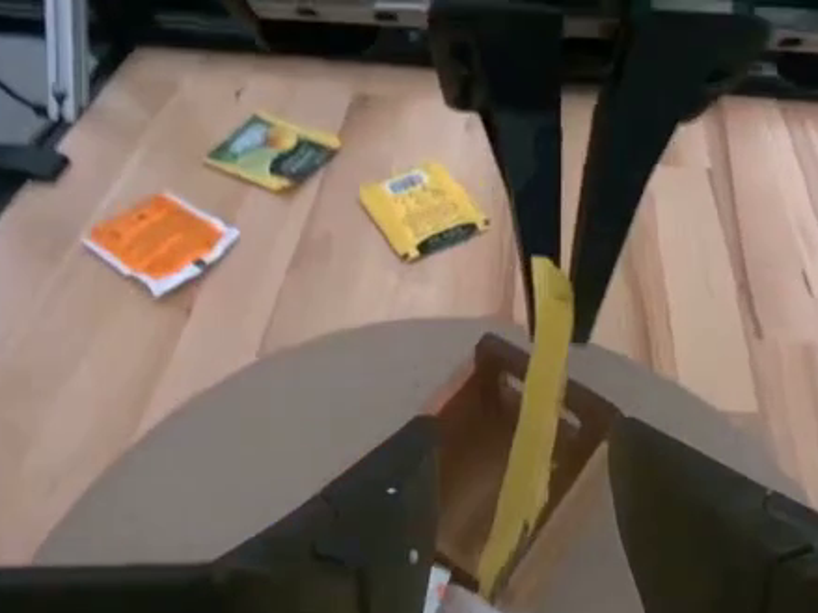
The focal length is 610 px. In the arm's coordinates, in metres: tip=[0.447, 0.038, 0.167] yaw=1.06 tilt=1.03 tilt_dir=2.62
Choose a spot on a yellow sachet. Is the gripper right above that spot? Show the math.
Yellow sachet: pixel (535, 455)
Going straight down, the gripper lands at: (495, 605)
Error right in the picture ~ 0.004 m
Error up in the picture ~ 0.011 m
Picture right, in the arm's axes = (cos(yaw), sin(yaw)) = (cos(1.06), sin(1.06)) = (0.489, 0.872)
Picture up, in the arm's axes = (-sin(yaw), cos(yaw)) = (-0.872, 0.489)
Move = error right * picture right + error up * picture up = 0.004 * (0.489, 0.872) + 0.011 * (-0.872, 0.489) = (-0.008, 0.009) m
Goal = tip + move = (0.447, 0.038) + (-0.008, 0.009) = (0.439, 0.047) m
Distance to move = sqrt((-0.008)**2 + 0.009**2) = 0.012 m
Lined up (within 0.02 m)? 0.012 < 0.02, so yes
